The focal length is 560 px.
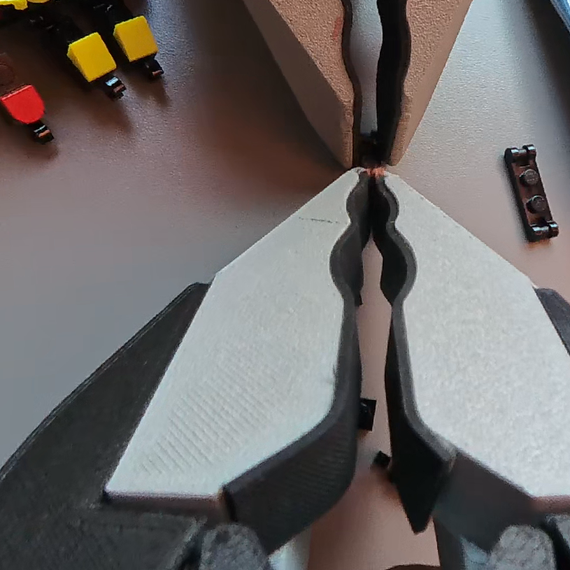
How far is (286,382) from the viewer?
3.18 inches

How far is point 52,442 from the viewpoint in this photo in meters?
0.078

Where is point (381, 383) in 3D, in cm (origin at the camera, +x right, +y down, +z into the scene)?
(2.8, 2.5, 15.1)

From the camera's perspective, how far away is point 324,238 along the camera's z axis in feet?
0.355

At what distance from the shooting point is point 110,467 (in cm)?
7.4

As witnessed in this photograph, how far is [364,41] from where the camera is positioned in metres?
0.162

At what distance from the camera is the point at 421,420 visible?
0.072 m

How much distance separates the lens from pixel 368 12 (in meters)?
0.162

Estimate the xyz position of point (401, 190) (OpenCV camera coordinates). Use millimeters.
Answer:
(27, -21, 119)

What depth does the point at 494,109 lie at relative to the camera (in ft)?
0.526

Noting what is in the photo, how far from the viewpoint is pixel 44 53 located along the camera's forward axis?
0.158 m
